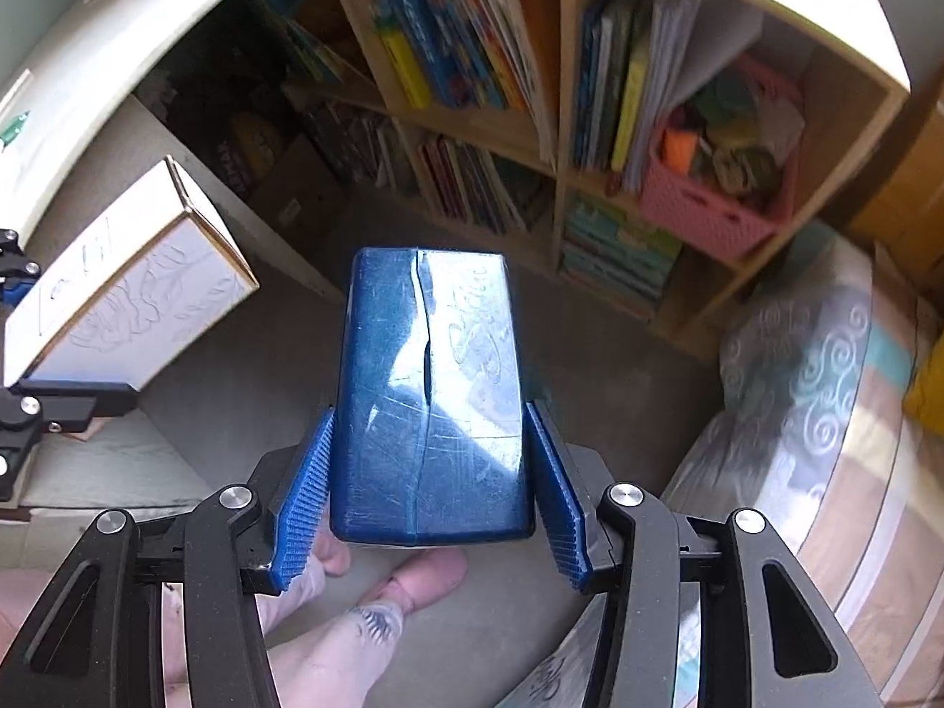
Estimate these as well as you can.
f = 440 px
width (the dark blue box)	2.0 in
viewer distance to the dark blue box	4.4 in
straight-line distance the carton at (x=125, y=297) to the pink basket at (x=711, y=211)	20.5 in
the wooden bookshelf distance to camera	15.5 in
